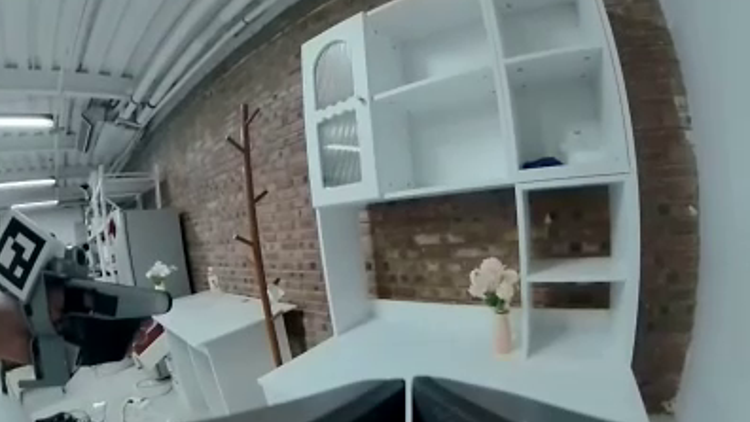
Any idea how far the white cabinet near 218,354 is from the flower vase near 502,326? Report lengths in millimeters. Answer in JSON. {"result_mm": 1265}
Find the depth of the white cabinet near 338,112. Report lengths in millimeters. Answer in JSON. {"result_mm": 916}
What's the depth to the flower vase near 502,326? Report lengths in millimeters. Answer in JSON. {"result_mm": 810}
